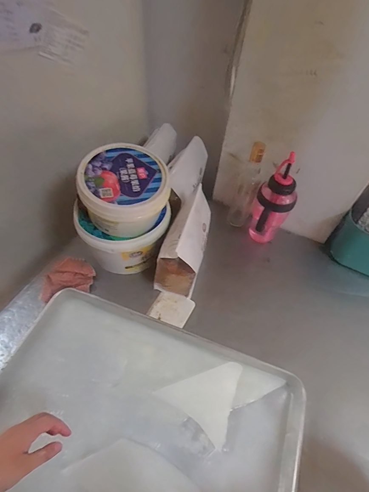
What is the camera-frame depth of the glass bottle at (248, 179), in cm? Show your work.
Opposite edges: (259, 141), (237, 227)
True size across the line of sight ≈ 25.3 cm
Apparent size = √((259 - 237)² + (227 - 141)²) = 89 px
Focal length ≈ 290 px
Depth = focal length · true size / apparent size = 290 · 25.3 / 89 = 82.4 cm
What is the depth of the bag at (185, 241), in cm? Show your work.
Opposite edges: (201, 183), (166, 291)
True size across the line of sight ≈ 28.6 cm
Apparent size = √((201 - 166)² + (291 - 183)²) = 114 px
Depth = focal length · true size / apparent size = 290 · 28.6 / 114 = 72.8 cm
